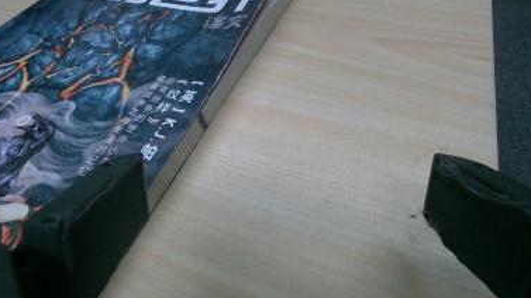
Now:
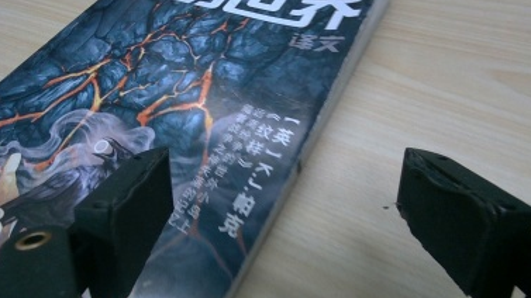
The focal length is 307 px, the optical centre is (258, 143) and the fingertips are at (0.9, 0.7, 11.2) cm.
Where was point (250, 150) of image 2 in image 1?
[159, 110]
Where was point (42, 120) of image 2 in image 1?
out of view
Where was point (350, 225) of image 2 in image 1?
[245, 165]
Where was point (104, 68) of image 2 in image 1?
[35, 57]
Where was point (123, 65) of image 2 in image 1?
[52, 53]
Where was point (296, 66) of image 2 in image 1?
[206, 42]
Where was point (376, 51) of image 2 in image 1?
[282, 30]
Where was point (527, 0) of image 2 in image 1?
out of view
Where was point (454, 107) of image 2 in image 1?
[343, 68]
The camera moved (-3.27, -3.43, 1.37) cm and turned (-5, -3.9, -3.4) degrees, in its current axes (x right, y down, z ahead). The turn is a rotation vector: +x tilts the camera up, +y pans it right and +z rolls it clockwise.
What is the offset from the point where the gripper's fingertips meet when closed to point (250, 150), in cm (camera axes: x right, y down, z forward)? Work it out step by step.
In image 1: (159, 110)
Lens distortion: small
Corrected for the turn = (159, 110) rotated by (5, 3.9, 3.4) degrees = (183, 78)
Parallax in y = 78 - 150 = -72 px
Pixels from centre = 78 - 143 = -65 px
Depth = (focal length × move down - pixels from centre × move ahead) / parallax = (307 × (-3.43) - (-65) × 1.37) / (-72) = (-1053.01 - (-89.05)) / (-72) = -963.96 / (-72) = 13.4 cm
Right of the camera = (x - centre x) × depth / focal length = (250 - 258) × 13.4 / 307 = -0.3 cm
Down from the camera = (y - centre y) × depth / focal length = (150 - 143) × 13.4 / 307 = 0.3 cm
From the fingertips = (right, down, depth) - fingertips = (-0.3, 0.3, 13.4) - (0.9, 0.7, 11.2) = (-1.2, -0.4, 2.2) cm
Between the fingers? no
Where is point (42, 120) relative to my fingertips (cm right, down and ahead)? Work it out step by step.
In image 1: out of view, so can't triangulate
Depth by eye ≈ 16.6 cm
Right of the camera = (x - centre x) × depth / focal length = (42 - 258) × 16.6 / 307 = -11.7 cm
Down from the camera = (y - centre y) × depth / focal length = (120 - 143) × 16.6 / 307 = -1.2 cm
From the fingertips = (right, down, depth) - fingertips = (-11.7, -1.2, 16.6) - (0.9, 0.7, 11.2) = (-12.6, -1.9, 5.4) cm
Between the fingers? no
